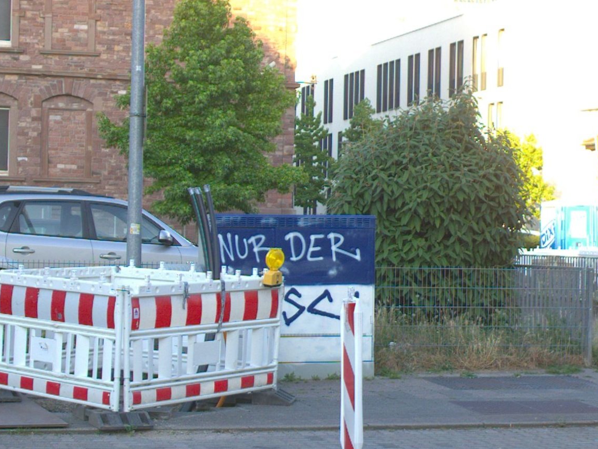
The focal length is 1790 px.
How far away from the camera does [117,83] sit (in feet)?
178

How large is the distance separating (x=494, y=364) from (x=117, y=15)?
3744 cm

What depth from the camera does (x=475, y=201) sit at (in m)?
20.4

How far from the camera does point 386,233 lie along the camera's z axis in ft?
58.6

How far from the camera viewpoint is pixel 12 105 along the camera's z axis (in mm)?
54010

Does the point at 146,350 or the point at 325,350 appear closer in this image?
the point at 146,350

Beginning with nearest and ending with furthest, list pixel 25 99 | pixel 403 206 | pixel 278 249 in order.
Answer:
pixel 278 249 → pixel 403 206 → pixel 25 99

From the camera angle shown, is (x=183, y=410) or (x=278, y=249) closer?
(x=183, y=410)

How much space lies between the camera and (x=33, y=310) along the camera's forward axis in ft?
49.3

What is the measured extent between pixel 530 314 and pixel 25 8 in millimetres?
35668

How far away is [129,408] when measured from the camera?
45.6 feet

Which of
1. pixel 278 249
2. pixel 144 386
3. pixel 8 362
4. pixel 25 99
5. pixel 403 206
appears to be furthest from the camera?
pixel 25 99

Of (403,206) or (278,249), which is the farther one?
(403,206)

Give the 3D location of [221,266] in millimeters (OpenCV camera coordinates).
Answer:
(-744, 399, 17140)

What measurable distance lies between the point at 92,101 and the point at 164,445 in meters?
42.1

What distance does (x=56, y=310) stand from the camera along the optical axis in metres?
14.7

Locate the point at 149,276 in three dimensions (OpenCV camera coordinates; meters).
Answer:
(-1.42, 0.49, 17.04)

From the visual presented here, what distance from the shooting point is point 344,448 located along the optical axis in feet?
43.3

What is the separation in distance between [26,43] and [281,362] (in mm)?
39408

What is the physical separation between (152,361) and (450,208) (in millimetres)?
6817

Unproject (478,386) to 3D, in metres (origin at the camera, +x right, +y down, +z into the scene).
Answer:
(1.67, 1.50, 16.66)

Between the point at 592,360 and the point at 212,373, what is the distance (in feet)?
18.0

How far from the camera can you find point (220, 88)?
46.2 meters
